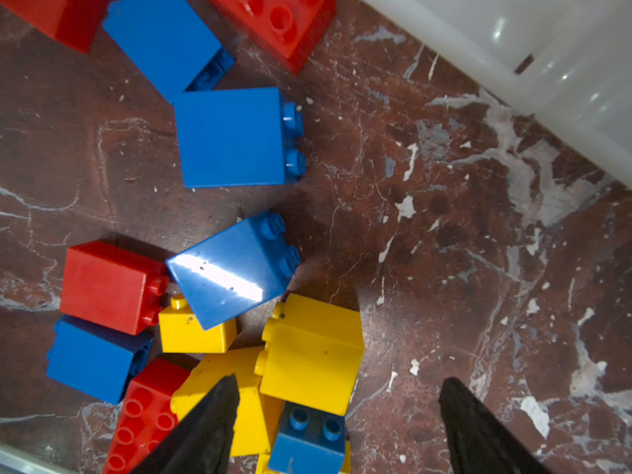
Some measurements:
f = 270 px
With respect to the small blue lego at 308,437, does the yellow lego at 312,350 appear down or up in the frame?
Answer: up
Relative to the gripper, is the small blue lego at 308,437 positioned on the left or the right in this image?
Answer: left
Does a forward translation of 1 cm leave the gripper's fingertips short of the point level with the yellow lego at 312,350?
Answer: yes
